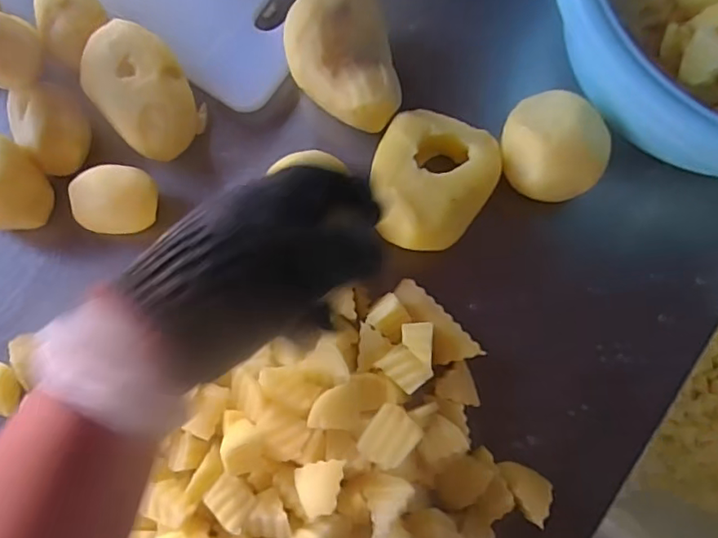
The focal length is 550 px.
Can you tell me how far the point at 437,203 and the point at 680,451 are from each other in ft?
3.082

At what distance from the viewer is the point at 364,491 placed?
0.327 meters

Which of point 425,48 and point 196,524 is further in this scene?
point 425,48

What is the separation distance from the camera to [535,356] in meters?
0.381

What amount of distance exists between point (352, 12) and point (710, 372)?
989 mm

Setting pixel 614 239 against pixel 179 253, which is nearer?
pixel 179 253

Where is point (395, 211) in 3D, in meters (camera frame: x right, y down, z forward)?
(0.023, -0.036, 0.347)

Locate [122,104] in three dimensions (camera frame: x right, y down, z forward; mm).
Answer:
(-162, -112, 366)

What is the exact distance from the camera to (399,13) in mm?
419

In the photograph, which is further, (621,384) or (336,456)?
(621,384)

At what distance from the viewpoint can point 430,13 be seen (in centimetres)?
42.1

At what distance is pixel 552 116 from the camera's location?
0.342 metres

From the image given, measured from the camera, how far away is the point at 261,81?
0.409 meters

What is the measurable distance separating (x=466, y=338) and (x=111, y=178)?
0.262 m

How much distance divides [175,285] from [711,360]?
44.12 inches

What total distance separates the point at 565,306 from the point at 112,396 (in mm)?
308

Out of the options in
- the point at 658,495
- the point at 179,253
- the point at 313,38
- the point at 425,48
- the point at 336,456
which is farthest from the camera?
the point at 658,495

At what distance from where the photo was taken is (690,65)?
1.062 feet

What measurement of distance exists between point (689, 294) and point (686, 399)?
2.533ft

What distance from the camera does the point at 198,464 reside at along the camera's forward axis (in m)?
0.333

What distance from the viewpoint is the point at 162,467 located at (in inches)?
13.26

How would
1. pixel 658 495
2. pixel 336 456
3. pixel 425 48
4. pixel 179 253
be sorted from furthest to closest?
pixel 658 495 > pixel 425 48 > pixel 336 456 > pixel 179 253

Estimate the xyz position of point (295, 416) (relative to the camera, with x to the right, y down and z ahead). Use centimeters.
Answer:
(-3.9, 9.1, 33.5)
